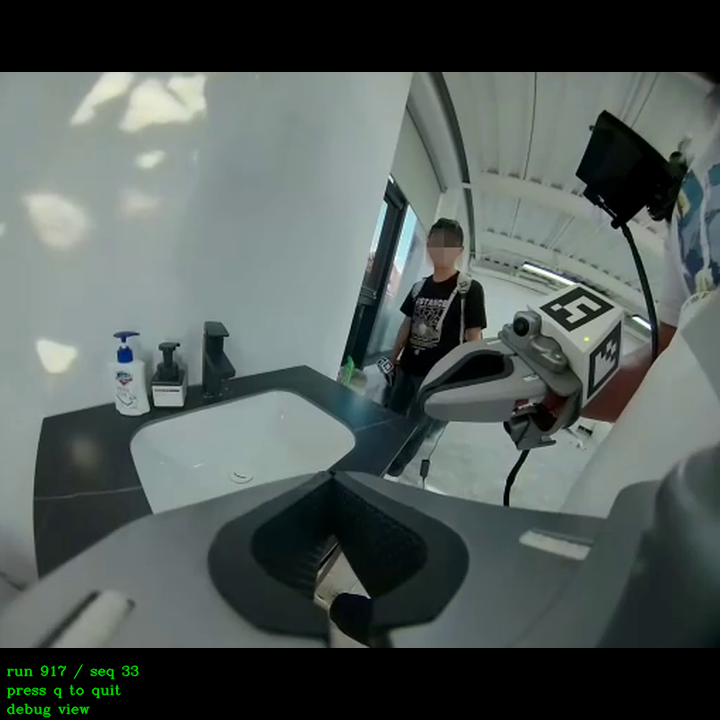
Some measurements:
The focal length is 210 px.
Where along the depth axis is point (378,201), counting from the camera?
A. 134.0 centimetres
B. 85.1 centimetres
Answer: B
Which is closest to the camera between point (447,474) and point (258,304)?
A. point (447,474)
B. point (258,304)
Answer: B
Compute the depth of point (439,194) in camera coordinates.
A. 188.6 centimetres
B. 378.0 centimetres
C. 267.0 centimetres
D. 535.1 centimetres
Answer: A
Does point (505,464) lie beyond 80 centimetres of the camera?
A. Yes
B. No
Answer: A
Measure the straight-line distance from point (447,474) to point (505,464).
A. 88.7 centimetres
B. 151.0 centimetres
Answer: A
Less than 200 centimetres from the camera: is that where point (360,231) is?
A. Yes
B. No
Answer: A
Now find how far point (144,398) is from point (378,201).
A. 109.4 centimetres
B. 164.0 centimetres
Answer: A
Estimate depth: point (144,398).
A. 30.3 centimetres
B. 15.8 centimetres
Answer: A
